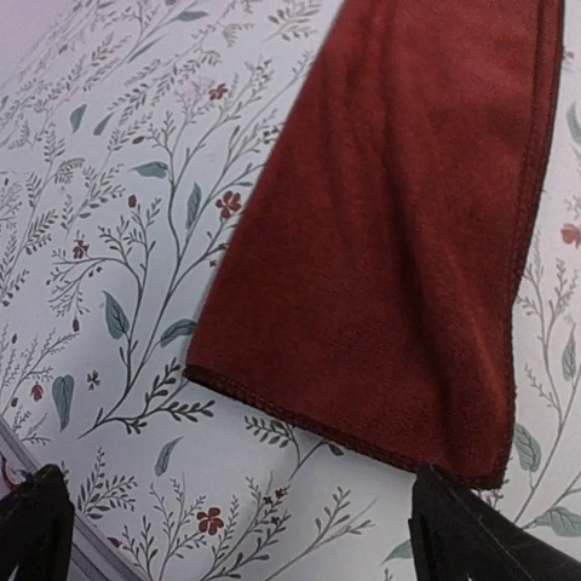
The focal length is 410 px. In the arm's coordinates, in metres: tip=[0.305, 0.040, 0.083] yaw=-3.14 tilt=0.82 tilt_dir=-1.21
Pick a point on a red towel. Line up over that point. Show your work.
Red towel: at (357, 311)
Going straight down, the gripper lands at: (308, 458)
Offset right in the picture ≈ 0.025 m
Offset up in the picture ≈ 0.063 m
Picture right, in the arm's axes = (cos(yaw), sin(yaw)) = (cos(-3.14), sin(-3.14)) = (-1.000, -0.002)
Picture up, in the arm's axes = (-sin(yaw), cos(yaw)) = (0.002, -1.000)
Move = offset right × picture right + offset up × picture up = 0.025 × (-1.000, -0.002) + 0.063 × (0.002, -1.000) = (-0.025, -0.063) m
Goal = tip + move = (0.305, 0.040) + (-0.025, -0.063) = (0.280, -0.023) m
Length of the move = √((-0.025)² + (-0.063)²) = 0.068 m
Lined up before the move (within 0.02 m)? 0.068 ≥ 0.02, so no
